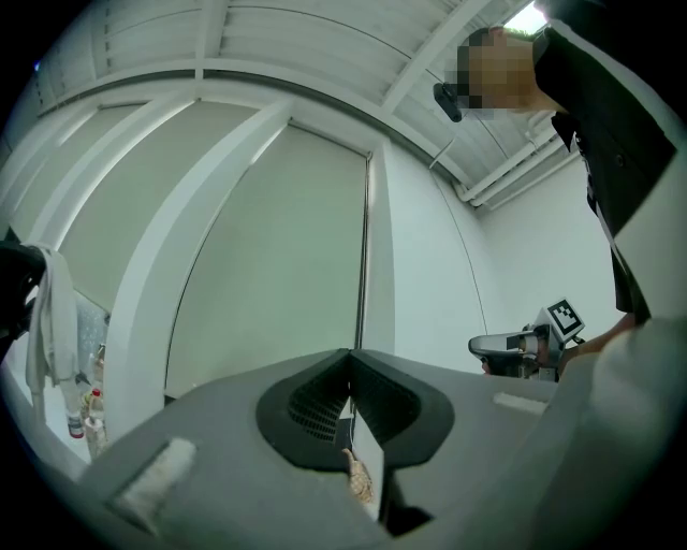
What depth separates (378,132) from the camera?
3.508 ft

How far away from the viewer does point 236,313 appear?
49.2 centimetres

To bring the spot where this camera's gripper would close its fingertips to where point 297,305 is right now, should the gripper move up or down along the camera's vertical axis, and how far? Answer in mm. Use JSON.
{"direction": "down", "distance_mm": 74}

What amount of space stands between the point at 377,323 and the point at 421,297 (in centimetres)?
20.9

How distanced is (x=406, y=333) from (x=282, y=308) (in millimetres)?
451

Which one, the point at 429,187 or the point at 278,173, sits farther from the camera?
the point at 429,187

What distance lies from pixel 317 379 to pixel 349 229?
812mm

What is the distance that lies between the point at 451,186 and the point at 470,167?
1.076ft

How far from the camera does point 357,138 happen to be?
1065 mm

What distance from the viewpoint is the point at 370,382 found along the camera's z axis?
0.083 metres

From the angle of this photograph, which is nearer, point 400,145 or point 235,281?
point 235,281

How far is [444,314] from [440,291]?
0.106m

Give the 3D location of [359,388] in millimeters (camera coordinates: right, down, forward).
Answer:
(10, 76, 93)

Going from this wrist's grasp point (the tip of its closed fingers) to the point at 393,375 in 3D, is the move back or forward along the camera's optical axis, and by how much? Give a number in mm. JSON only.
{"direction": "back", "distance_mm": 38}

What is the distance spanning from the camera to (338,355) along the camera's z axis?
0.098 meters

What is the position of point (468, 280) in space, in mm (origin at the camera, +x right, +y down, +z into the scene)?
(770, 54, 857)

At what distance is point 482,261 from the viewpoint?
3.581 feet

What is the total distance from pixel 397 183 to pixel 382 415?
3.444 ft

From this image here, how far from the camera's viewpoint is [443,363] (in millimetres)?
552

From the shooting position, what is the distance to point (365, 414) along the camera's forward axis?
8.7 centimetres

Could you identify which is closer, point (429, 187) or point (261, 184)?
point (261, 184)

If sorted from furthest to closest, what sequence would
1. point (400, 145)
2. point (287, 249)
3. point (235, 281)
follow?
point (400, 145) > point (287, 249) > point (235, 281)

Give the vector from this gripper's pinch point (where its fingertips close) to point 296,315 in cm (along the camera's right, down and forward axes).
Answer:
(-18.3, 10.8, 47.4)

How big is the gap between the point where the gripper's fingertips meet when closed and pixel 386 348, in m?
0.484

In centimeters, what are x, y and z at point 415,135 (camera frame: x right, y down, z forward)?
(59.9, -113.2, 104.5)

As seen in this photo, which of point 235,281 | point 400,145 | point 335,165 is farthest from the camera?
point 400,145

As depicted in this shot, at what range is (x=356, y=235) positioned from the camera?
84.3 centimetres
